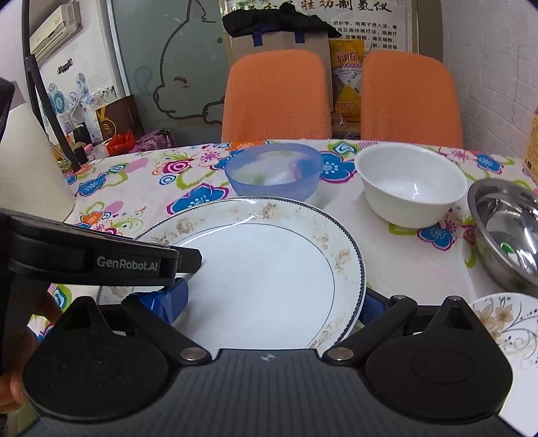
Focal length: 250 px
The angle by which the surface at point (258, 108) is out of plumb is 20°.
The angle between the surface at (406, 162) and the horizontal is 63°.
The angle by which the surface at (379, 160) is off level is 65°.
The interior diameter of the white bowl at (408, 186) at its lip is 10 cm.
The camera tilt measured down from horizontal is 39°.
